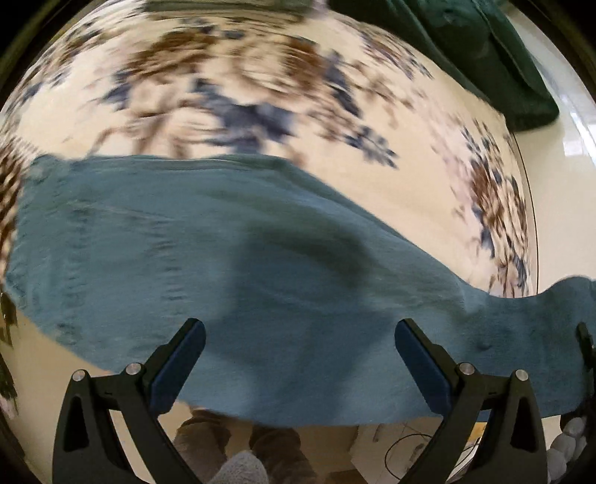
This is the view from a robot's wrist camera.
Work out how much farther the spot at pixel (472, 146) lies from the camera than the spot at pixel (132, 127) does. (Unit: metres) by 0.15 metres
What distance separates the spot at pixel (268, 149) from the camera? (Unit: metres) Estimated at 0.21 metres.
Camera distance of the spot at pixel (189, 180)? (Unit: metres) Its depth is about 0.18 metres.
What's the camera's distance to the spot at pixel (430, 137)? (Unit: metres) The spot at pixel (430, 137) sits about 0.28 metres away.
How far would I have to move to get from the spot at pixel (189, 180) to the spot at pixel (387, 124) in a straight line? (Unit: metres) Roughly 0.25 metres.
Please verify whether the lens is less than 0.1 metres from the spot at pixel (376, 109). no
